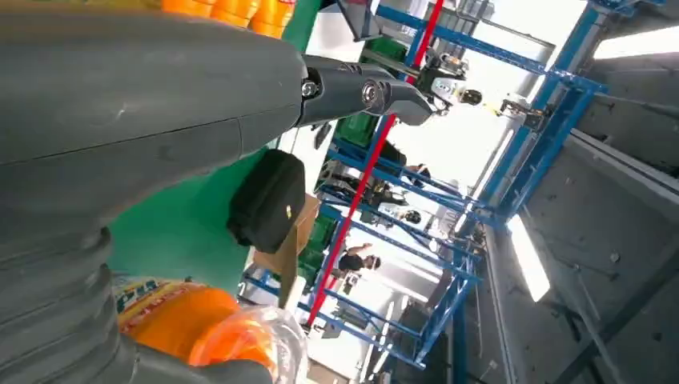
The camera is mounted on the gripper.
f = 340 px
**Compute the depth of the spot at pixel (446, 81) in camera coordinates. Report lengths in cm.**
402.1 centimetres

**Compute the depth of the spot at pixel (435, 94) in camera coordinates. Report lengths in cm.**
409.3 centimetres

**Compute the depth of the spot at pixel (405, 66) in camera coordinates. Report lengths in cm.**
239.1 centimetres

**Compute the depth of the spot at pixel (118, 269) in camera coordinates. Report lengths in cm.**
51.3 centimetres

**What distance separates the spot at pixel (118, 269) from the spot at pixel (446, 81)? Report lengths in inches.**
161.1 inches

